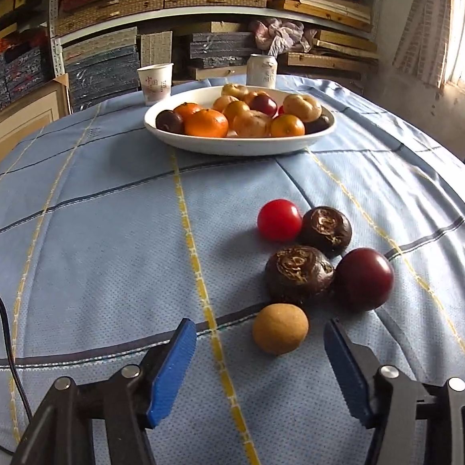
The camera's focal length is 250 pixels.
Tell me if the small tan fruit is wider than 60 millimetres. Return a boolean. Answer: false
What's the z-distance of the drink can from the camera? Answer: roughly 407 millimetres
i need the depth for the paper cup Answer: roughly 350 millimetres
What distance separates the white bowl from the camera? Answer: roughly 212 millimetres
